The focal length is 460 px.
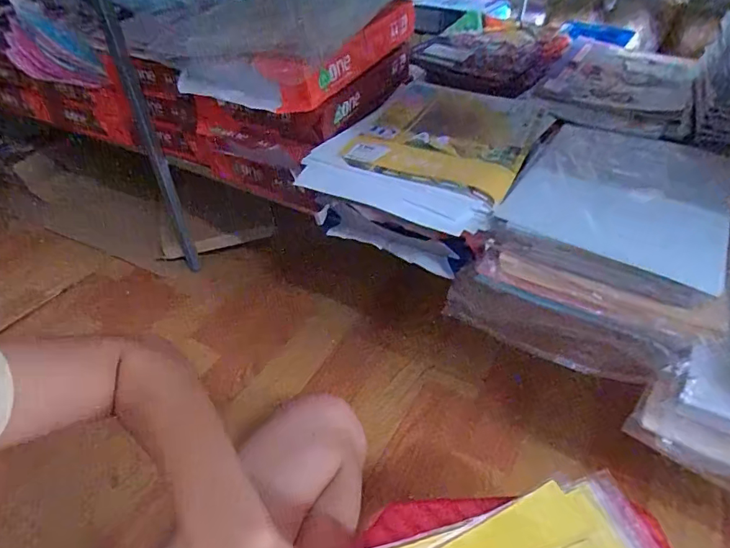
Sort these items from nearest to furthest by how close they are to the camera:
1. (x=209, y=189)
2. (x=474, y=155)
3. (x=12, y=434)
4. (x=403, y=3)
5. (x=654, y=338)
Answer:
(x=12, y=434) < (x=654, y=338) < (x=474, y=155) < (x=403, y=3) < (x=209, y=189)

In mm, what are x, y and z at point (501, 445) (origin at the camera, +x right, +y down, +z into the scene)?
(200, 253, 694)

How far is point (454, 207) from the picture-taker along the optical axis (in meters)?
0.494

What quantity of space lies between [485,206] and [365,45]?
294 mm

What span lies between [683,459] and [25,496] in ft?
2.537

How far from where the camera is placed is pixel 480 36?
879mm

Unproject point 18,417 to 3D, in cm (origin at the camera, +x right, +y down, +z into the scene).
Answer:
(-24.3, 10.1, 30.9)

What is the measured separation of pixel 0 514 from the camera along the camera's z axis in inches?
22.05

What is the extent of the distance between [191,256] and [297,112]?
1.604ft

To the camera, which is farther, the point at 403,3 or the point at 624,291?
the point at 403,3

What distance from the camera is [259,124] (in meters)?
0.604

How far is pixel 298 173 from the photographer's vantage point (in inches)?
22.12

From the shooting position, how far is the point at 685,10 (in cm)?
160.4

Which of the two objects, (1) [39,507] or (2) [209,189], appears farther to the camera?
(2) [209,189]

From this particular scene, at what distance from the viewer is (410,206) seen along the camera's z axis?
494 millimetres

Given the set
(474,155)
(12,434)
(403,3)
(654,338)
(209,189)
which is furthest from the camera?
(209,189)

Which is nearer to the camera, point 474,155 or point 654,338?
point 654,338

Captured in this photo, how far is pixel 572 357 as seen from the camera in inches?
19.69

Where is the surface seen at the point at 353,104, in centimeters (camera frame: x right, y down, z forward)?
(-1.7, -22.9, 62.3)

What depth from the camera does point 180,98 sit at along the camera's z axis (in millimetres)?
628

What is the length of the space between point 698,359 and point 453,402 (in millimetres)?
349

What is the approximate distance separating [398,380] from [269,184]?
0.377 metres

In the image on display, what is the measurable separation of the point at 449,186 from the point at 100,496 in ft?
2.004
